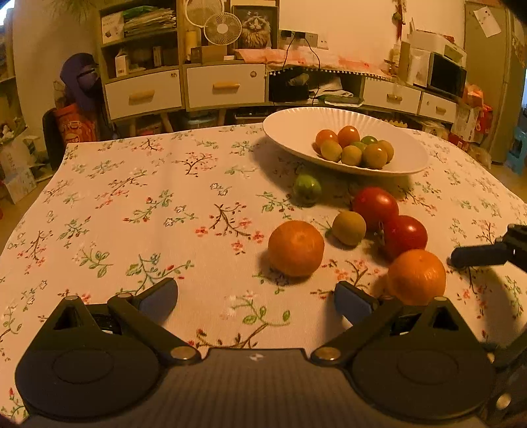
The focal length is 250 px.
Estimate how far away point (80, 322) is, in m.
0.064
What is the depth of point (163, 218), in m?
0.202
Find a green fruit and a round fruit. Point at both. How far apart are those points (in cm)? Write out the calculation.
Green fruit: pixel (348, 227), depth ~ 17.5 cm
Round fruit: pixel (295, 247), depth ~ 14.6 cm
Gap across the image ~ 4.7 cm
Depth gap = 17.5 - 14.6 = 2.9 cm
Distance = sqrt(gap across the image**2 + depth gap**2) = sqrt(4.7**2 + 2.9**2) = 5.5 cm
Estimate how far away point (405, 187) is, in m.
0.246
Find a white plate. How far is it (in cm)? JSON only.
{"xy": [293, 128], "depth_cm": 30.9}
